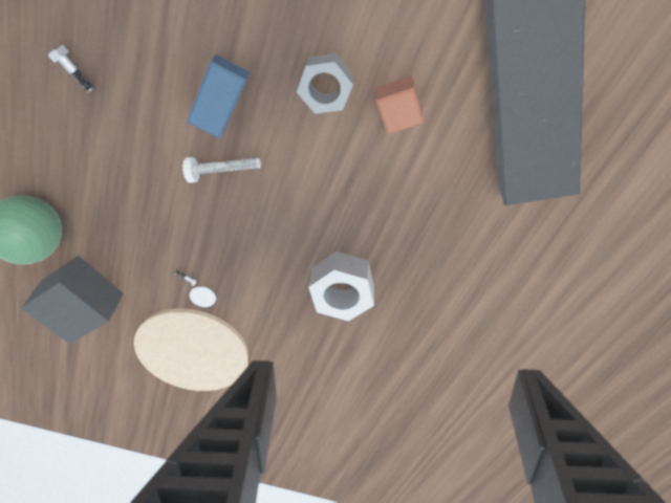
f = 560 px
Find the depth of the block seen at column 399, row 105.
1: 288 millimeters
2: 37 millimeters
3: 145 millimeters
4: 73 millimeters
1

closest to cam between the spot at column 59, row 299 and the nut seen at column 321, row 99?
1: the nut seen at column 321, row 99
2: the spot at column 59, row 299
1

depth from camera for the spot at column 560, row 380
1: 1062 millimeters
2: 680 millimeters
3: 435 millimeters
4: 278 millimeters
3

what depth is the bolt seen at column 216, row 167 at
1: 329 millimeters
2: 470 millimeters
1

